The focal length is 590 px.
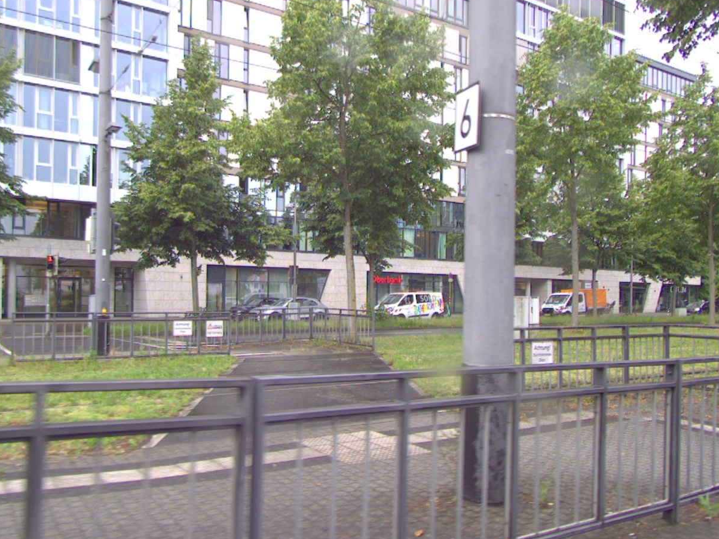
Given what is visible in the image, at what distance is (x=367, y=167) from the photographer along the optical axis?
17.6 metres

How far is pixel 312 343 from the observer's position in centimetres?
1463

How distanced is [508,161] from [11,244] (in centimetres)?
3621

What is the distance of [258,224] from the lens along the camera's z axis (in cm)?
2628

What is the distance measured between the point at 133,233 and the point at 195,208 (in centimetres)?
409

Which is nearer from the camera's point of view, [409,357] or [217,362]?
[217,362]

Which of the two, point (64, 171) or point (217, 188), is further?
point (64, 171)

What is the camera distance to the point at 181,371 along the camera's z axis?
8399 millimetres

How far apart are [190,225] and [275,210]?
18.1m

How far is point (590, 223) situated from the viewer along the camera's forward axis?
43.3 m

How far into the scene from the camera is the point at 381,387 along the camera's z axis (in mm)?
8173

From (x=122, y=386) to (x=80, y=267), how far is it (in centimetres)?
3780

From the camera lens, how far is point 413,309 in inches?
1354

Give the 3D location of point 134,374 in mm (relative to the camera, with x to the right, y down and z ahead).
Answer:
(-3287, 1482, 8255)

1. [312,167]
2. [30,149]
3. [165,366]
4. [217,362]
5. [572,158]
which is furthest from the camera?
[30,149]

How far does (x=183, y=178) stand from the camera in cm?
2397

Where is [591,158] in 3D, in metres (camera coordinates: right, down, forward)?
(8.54, -3.95, 23.29)

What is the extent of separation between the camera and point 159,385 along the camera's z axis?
7.62 meters

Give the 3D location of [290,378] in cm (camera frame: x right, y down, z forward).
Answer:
(-107, 161, 897)

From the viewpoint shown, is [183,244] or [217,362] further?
[183,244]

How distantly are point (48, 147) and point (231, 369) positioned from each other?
2914 cm

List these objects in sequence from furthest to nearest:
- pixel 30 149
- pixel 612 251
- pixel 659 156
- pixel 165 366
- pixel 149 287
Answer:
pixel 612 251, pixel 149 287, pixel 30 149, pixel 659 156, pixel 165 366

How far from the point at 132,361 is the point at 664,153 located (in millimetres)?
26659
